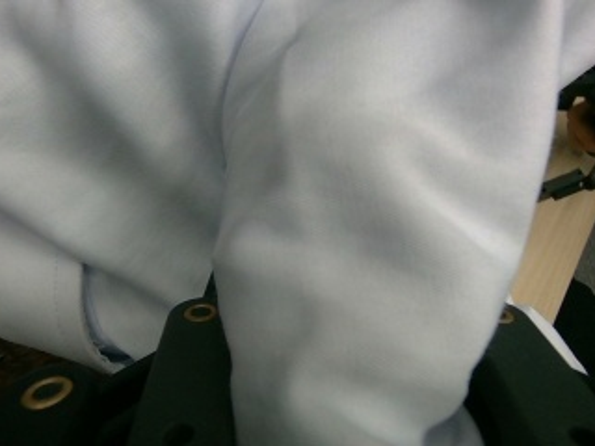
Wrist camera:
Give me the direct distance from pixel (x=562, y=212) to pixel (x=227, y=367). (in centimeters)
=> Roughly 40.7 cm.
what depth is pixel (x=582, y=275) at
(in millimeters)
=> Roughly 1151 mm from the viewpoint.
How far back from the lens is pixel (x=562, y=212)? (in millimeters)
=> Depth: 379 mm.
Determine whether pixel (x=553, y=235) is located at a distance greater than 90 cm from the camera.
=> No
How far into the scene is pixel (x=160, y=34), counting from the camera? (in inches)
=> The depth is 3.9 in.
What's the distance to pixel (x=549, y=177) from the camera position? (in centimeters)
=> Roughly 39.1 cm.
